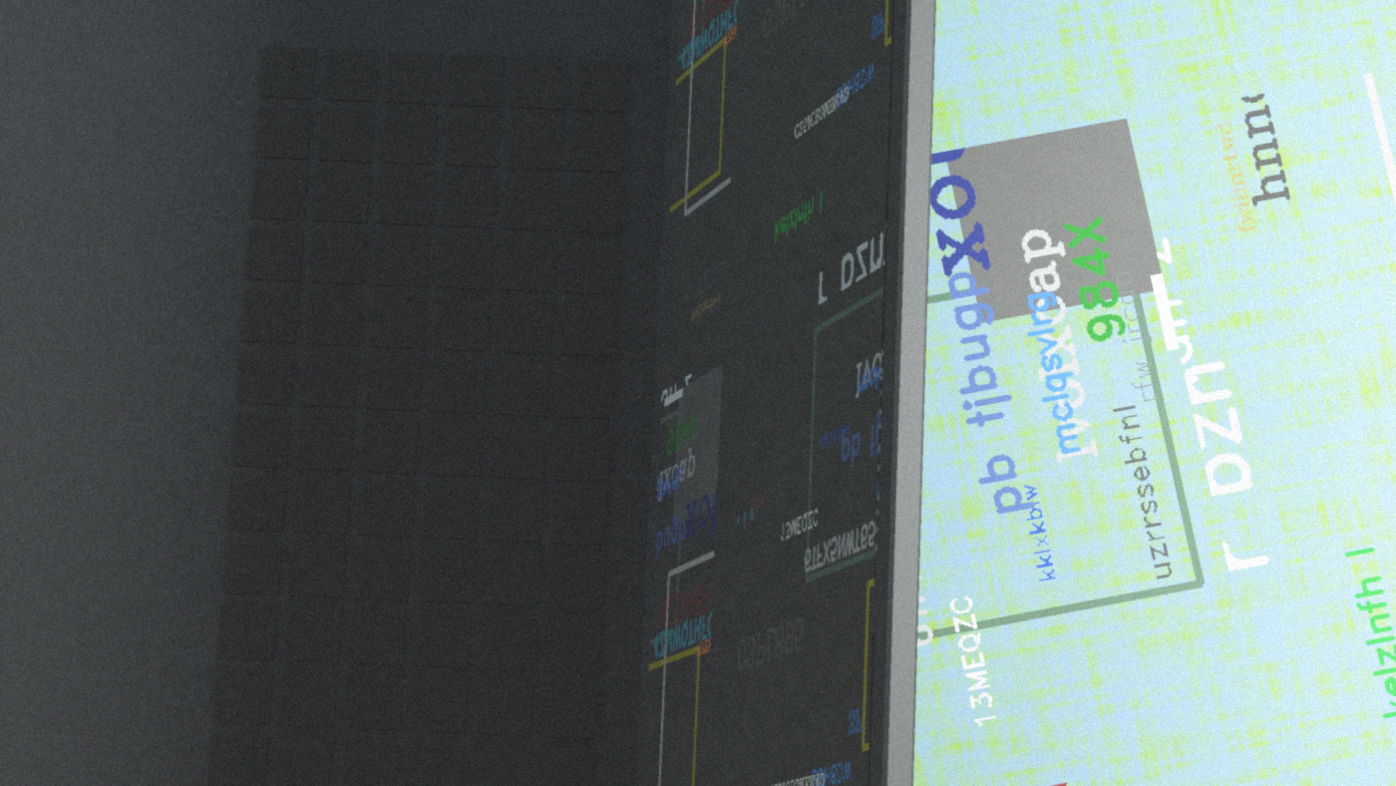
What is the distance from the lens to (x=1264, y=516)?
3.344 feet

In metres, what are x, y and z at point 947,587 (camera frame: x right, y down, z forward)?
(0.074, 0.058, 1.015)

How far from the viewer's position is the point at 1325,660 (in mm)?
1010

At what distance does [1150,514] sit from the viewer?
1.02 meters

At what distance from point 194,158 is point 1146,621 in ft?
1.04

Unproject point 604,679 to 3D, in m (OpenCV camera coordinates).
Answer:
(-0.027, 0.084, 0.996)

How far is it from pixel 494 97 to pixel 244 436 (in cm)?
12.7

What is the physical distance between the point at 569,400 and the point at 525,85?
0.10 m

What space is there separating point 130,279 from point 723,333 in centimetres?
19.0

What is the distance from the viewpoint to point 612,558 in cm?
100.4

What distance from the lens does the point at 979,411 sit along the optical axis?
1026 millimetres

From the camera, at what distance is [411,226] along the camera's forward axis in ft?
3.37

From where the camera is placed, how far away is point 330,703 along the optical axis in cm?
99.4

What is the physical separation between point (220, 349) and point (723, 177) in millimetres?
164

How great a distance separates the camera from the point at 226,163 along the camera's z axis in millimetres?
1030

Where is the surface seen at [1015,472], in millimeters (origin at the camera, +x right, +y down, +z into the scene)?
(95, 24, 1022)

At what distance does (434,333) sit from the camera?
1.02 m

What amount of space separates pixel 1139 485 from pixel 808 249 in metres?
0.17
